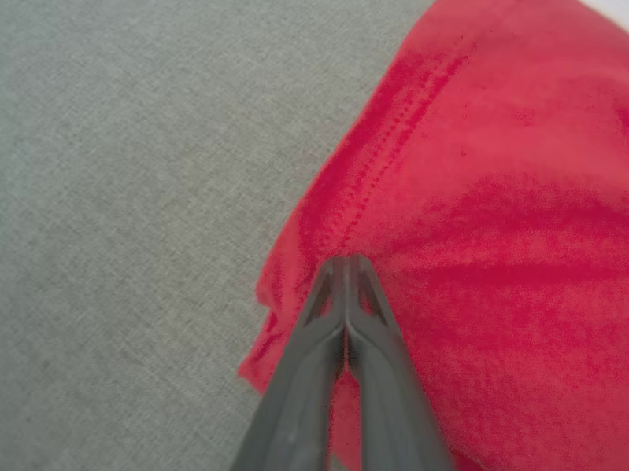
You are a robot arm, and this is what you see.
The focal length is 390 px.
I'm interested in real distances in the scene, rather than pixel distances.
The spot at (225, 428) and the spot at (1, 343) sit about 9.2 centimetres from each other.
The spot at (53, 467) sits 12.5 centimetres from the camera.
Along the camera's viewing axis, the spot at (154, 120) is 18.0 centimetres out.
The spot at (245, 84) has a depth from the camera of 18.2 centimetres.
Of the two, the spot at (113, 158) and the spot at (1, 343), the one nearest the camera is the spot at (1, 343).
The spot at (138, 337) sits 13.6 centimetres from the camera.
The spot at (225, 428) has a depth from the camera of 11.9 centimetres.
